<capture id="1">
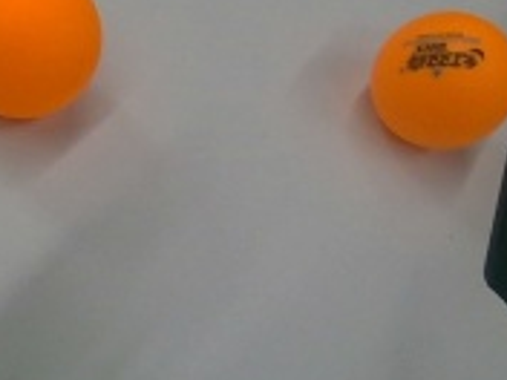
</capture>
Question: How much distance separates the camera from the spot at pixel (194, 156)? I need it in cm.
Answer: roughly 17.4 centimetres

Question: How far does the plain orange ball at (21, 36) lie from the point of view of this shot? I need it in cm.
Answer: roughly 13.5 centimetres

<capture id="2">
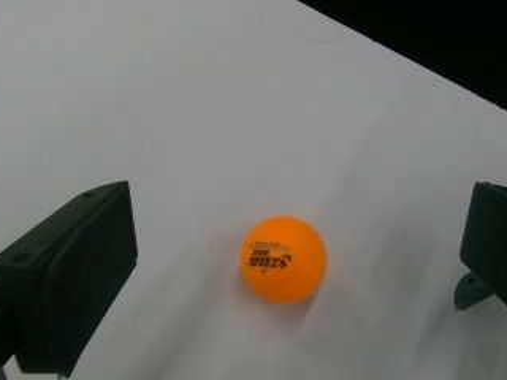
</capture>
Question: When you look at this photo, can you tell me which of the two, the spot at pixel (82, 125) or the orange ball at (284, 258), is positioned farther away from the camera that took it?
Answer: the spot at pixel (82, 125)

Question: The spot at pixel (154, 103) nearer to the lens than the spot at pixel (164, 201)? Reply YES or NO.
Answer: NO

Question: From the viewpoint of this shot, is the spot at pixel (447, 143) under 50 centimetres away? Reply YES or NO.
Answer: YES

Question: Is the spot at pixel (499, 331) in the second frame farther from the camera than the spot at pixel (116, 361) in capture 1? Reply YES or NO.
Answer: YES

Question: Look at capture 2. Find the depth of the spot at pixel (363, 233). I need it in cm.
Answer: roughly 20.1 centimetres

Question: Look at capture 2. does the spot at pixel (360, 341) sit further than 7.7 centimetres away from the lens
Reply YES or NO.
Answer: YES

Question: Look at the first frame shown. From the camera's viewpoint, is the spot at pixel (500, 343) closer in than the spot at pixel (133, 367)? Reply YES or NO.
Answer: NO

